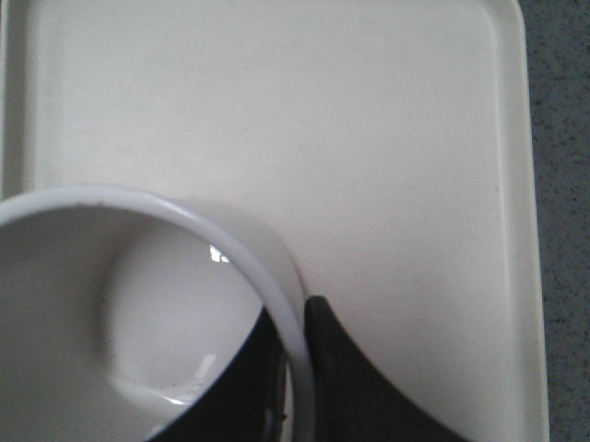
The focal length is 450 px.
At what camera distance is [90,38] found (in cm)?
19.2

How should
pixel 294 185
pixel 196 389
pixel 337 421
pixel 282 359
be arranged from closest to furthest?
pixel 337 421 → pixel 282 359 → pixel 196 389 → pixel 294 185

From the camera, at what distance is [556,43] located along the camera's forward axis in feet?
0.729

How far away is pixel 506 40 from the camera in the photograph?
21.2 centimetres

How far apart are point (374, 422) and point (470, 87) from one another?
0.186 m

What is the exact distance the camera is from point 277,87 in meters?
0.202

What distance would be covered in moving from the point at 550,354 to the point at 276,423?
192 mm

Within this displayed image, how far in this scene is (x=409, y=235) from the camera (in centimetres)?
20.4

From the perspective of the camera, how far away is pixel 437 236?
0.206 meters

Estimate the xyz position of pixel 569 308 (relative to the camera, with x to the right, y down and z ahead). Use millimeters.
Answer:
(129, 45, 213)

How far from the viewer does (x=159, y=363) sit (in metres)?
0.175

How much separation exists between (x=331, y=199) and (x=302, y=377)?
0.115 metres

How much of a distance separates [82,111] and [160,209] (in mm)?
124

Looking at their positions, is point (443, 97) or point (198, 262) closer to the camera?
point (198, 262)

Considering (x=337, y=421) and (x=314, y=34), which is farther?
(x=314, y=34)

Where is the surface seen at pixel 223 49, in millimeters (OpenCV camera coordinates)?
(-30, -71, 200)

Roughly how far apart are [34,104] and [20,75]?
0.041ft

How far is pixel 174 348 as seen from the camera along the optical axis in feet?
0.580

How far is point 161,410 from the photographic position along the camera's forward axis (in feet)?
0.553

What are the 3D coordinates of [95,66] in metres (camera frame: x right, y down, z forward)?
(-0.082, -0.060, 0.192)

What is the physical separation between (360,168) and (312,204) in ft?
0.091

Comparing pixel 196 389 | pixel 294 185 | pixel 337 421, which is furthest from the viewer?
pixel 294 185

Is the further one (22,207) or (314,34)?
(314,34)
